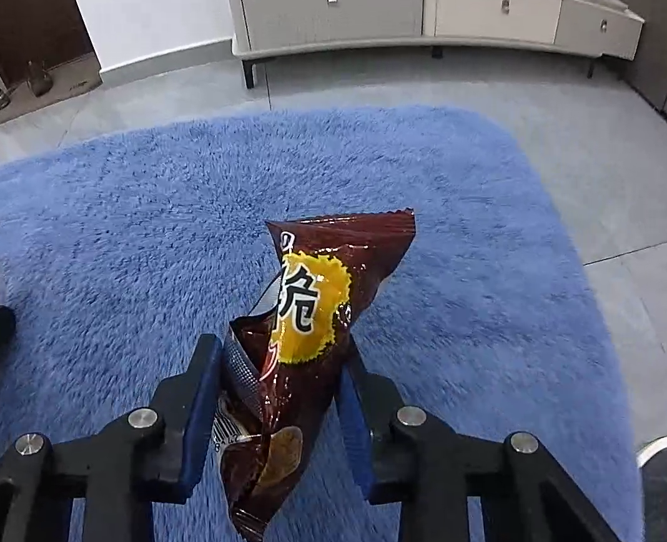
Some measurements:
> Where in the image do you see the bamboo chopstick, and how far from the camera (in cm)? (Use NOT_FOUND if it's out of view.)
NOT_FOUND
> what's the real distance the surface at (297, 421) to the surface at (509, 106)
Approximately 131.8 cm.
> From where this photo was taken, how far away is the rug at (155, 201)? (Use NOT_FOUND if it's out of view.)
20.4 cm or so.
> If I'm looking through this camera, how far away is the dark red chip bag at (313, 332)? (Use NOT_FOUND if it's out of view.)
Maybe 9.8 cm.
